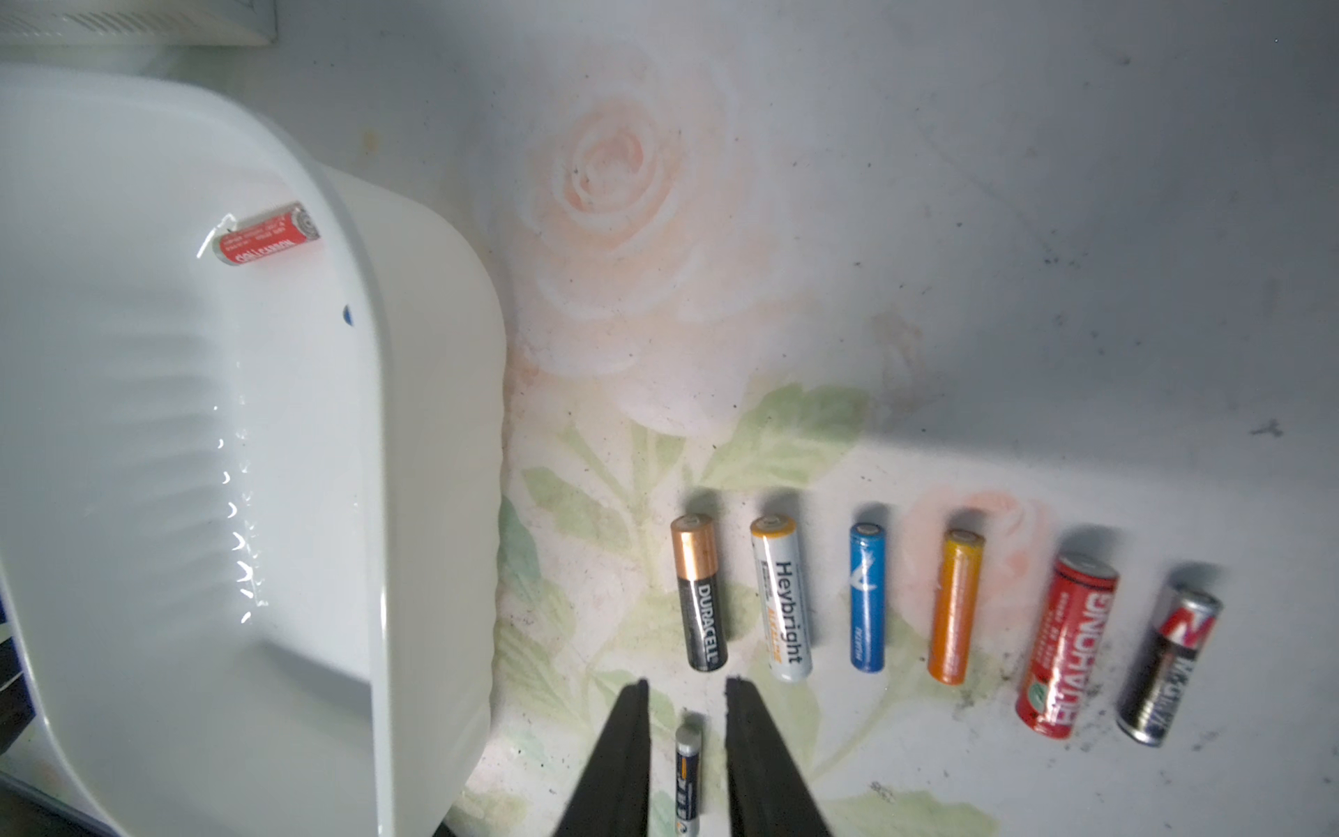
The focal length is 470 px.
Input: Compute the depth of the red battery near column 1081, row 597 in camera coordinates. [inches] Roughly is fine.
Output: I'd say 5in.
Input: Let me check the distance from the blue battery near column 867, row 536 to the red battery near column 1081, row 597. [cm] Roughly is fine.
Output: Roughly 5cm in a straight line.
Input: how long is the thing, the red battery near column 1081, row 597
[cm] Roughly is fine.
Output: It measures roughly 5cm.
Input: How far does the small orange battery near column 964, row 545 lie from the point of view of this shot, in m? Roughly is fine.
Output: It's 0.13m away.
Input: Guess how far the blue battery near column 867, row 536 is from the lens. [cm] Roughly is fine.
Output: The blue battery near column 867, row 536 sits about 14cm away.
